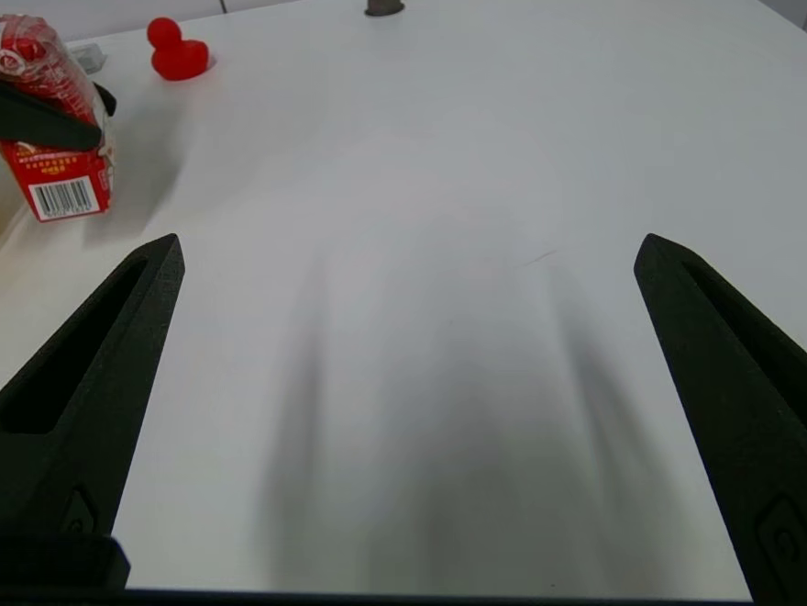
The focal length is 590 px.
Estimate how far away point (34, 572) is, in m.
0.063
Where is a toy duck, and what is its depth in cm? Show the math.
Location: (176, 50)
Edges: (174, 20), (184, 79)
Size in pixels = sqrt((184 - 174)**2 + (79 - 20)**2) = 60 px
Actual size ~ 4.9 cm
Distance from the camera = focal length * actual size / size in pixels = 590 * 4.9 / 60 = 48.2 cm
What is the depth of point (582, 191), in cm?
31.5
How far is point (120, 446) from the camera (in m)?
0.098
